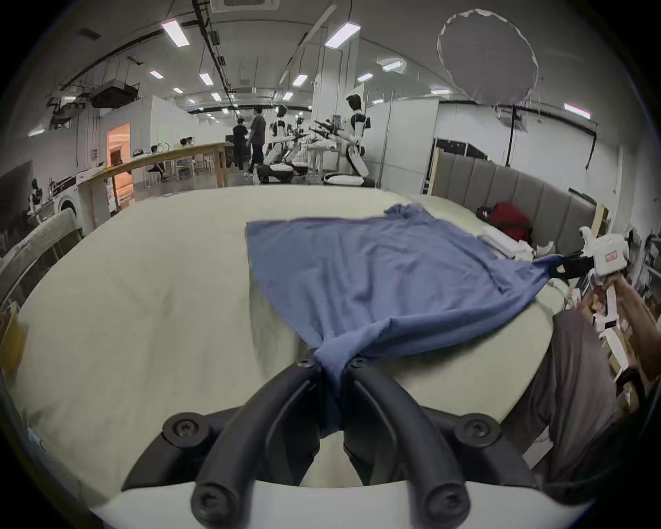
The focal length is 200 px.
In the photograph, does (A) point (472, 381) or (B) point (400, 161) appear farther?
(B) point (400, 161)

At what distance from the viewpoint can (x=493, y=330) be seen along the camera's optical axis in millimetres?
207

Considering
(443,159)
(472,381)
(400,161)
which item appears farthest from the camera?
(400,161)

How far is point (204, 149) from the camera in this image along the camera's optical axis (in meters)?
1.23

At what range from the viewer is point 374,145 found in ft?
10.92

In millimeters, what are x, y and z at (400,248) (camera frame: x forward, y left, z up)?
(406, -151, 35)

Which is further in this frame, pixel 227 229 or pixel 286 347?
pixel 227 229

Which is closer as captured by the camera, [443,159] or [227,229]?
[227,229]

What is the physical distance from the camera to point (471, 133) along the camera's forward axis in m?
4.57

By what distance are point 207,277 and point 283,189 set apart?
745 mm

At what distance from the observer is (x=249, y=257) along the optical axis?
12.81 inches

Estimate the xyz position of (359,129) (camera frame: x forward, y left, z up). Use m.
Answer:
(2.106, -0.373, 1.737)

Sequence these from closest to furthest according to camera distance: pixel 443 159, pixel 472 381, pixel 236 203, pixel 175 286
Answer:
1. pixel 472 381
2. pixel 175 286
3. pixel 236 203
4. pixel 443 159

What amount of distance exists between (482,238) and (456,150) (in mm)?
4123

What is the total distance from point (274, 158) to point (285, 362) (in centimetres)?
401.2

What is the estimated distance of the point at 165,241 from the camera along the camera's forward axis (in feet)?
1.18

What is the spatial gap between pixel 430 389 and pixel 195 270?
1.207 ft

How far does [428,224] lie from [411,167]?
2733mm

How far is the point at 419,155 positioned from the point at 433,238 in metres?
2.80

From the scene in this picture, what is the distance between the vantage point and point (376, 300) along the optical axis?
26.2 cm

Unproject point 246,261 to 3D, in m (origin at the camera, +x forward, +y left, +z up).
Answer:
(0.315, 0.144, 0.006)

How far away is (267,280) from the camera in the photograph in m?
0.28

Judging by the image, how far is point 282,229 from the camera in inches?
17.04
